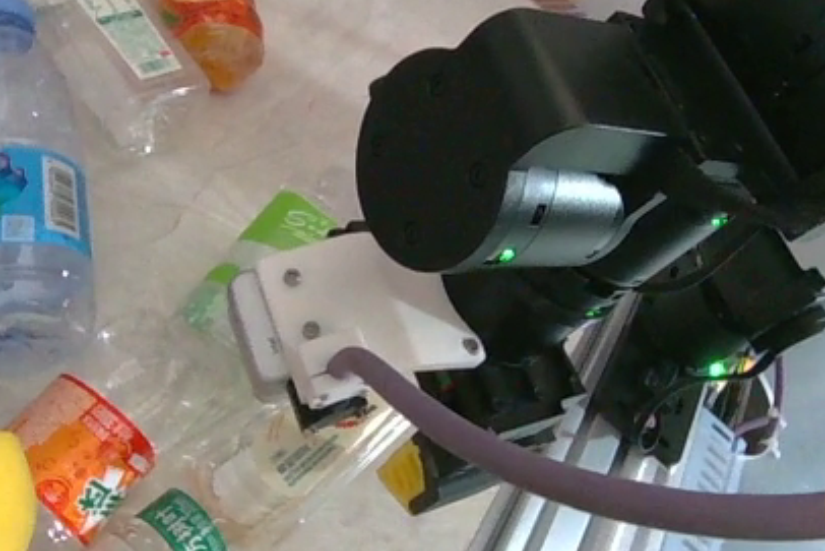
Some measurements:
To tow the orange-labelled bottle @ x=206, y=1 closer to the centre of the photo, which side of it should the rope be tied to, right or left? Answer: right
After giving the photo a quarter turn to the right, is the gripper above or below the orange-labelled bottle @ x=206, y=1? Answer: below
